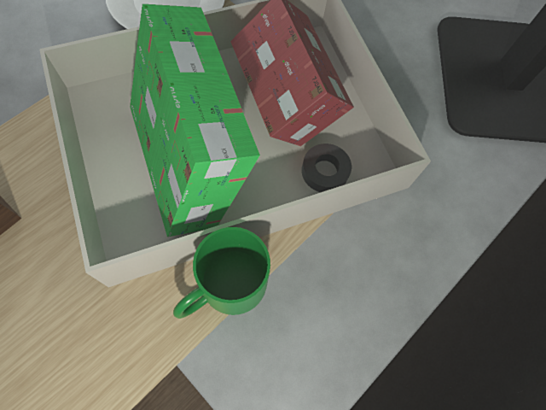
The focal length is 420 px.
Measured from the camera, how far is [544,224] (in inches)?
39.06

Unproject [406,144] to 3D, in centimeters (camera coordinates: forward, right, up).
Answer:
(52.7, 16.7, 7.5)

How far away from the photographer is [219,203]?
0.461 meters

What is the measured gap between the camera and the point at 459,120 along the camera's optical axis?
0.599m

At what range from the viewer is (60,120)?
0.500 meters

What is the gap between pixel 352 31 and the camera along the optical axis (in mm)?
571

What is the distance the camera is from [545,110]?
0.614 metres

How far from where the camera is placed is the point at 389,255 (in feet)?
1.732

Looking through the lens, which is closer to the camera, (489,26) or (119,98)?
(119,98)

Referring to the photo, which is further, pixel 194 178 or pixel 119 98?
pixel 119 98

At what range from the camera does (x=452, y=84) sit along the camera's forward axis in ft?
2.045

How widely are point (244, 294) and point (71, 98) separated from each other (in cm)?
36.5

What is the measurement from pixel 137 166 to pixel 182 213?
0.143 metres

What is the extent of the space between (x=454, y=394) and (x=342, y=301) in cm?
31.3

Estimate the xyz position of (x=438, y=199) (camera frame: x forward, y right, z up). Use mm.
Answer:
(561, 220, 7)

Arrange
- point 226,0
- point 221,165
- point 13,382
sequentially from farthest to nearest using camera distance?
point 226,0, point 13,382, point 221,165

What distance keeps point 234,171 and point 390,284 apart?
9.79 inches

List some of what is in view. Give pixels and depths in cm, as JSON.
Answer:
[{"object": "box", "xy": [188, 119], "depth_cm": 38.3}, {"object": "mug", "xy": [228, 273], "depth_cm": 50.4}]
